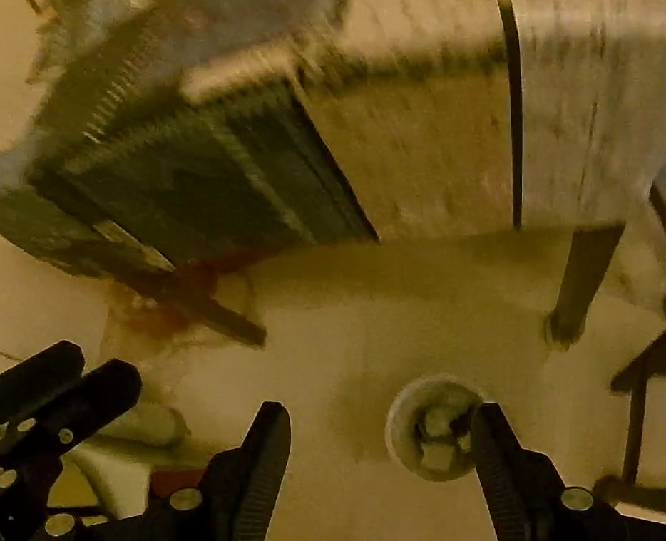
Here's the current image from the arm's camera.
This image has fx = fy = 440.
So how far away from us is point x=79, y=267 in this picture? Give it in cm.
Roughly 52.4 cm from the viewpoint.
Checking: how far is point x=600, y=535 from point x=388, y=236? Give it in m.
My estimate is 0.356 m.
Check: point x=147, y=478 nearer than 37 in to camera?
yes
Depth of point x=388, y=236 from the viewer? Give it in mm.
Approximately 403 mm.
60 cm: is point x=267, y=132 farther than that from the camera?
no
